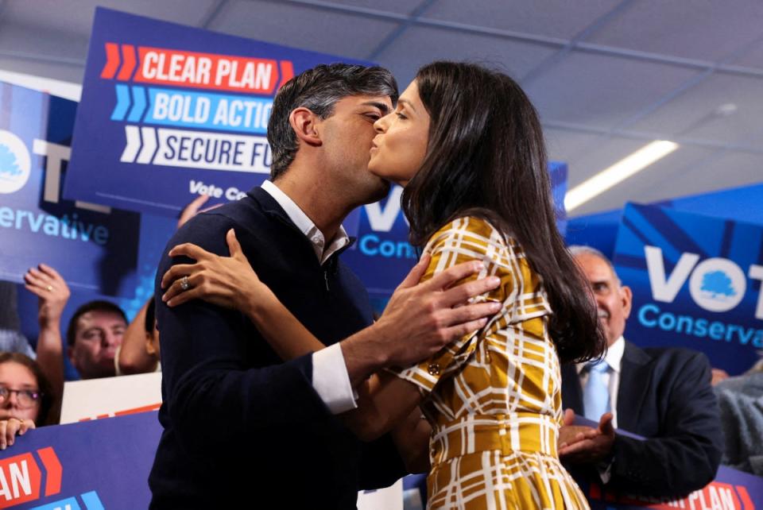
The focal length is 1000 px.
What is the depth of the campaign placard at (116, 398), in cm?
293.6
